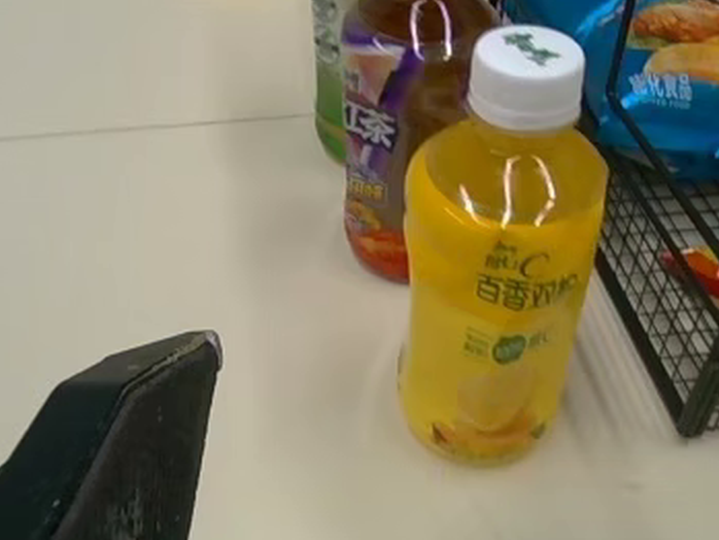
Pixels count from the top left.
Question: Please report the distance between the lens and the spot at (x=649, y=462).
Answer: 29.5cm

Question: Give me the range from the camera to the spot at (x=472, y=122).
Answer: 22.2cm

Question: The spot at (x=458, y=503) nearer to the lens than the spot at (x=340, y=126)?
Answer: Yes

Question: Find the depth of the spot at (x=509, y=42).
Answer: 21.3cm

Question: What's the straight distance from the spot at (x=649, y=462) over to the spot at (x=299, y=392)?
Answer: 13.6cm

